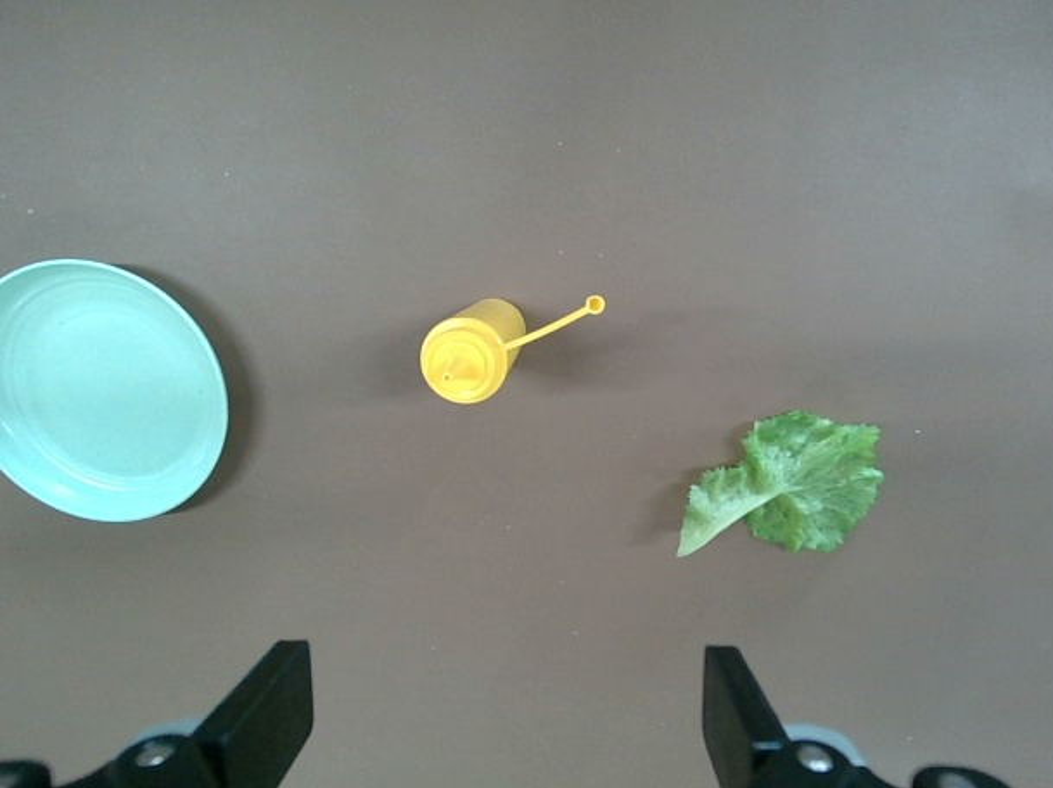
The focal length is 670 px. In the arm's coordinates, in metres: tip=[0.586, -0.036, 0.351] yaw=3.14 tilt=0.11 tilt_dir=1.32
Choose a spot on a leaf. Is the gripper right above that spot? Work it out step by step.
Leaf: at (801, 491)
Spot straight below the gripper: (550, 392)
Error right in the image ≈ 0.187 m
Error up in the image ≈ -0.075 m
Image right, in the arm's axes = (cos(yaw), sin(yaw)) = (cos(3.14), sin(3.14)) = (-1.000, 0.002)
Image up, in the arm's axes = (-sin(yaw), cos(yaw)) = (-0.002, -1.000)
Move = error right * image right + error up * image up = 0.187 * (-1.000, 0.002) + (-0.075) * (-0.002, -1.000) = (-0.187, 0.075) m
Goal = tip + move = (0.586, -0.036) + (-0.187, 0.075) = (0.399, 0.039) m
Distance to move = sqrt((-0.187)^2 + 0.075^2) = 0.201 m
Lined up (within 0.02 m)? 0.201 >= 0.02, so no
